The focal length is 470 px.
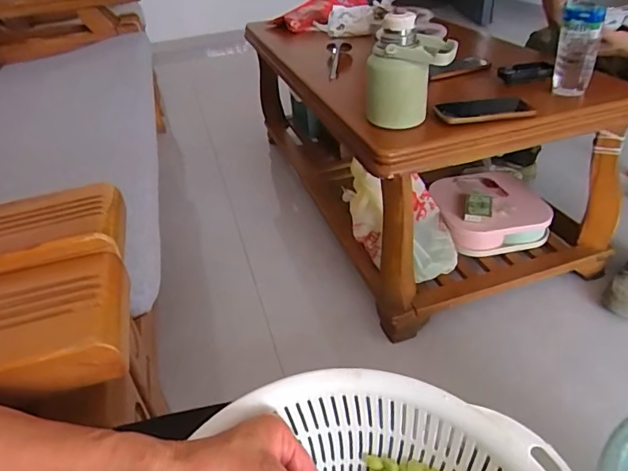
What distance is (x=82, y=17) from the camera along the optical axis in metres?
1.698

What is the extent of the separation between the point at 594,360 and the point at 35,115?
1.433m

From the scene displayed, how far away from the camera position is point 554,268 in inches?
39.31

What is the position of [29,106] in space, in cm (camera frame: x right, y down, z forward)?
(-77.1, -35.0, 124.8)

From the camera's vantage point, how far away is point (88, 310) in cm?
33.7

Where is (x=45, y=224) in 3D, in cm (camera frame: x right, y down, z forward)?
(-23.7, -1.0, 41.1)

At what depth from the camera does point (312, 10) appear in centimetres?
145.4

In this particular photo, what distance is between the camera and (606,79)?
2.840ft

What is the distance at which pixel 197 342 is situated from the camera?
46.53 inches

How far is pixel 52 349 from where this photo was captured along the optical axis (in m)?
0.310

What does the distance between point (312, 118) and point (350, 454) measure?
1299 mm

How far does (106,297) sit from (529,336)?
0.927 m

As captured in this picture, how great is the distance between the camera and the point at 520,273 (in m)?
0.992

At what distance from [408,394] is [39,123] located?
1.223 meters

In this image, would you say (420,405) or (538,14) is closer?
(420,405)

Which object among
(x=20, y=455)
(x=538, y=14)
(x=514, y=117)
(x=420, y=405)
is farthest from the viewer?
(x=538, y=14)

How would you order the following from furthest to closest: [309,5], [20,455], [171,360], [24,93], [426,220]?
1. [309,5]
2. [24,93]
3. [171,360]
4. [426,220]
5. [20,455]

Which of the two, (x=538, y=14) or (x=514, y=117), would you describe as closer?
(x=514, y=117)

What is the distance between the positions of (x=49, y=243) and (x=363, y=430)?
0.962 feet

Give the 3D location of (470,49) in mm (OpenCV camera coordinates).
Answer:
(358, -426, 1062)

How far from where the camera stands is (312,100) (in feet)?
3.278

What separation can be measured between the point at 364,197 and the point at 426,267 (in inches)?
8.09

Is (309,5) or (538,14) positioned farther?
(538,14)
